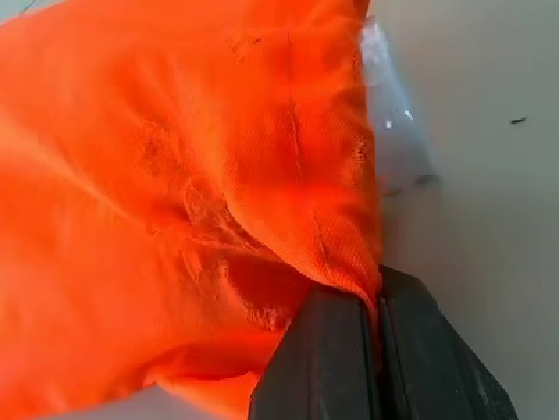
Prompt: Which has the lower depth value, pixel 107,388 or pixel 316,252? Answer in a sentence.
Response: Pixel 316,252 is nearer the lens.

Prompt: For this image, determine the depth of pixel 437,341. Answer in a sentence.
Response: It's about 6.9 cm away.

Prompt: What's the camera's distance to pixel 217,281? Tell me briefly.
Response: Estimated at 10.5 cm.

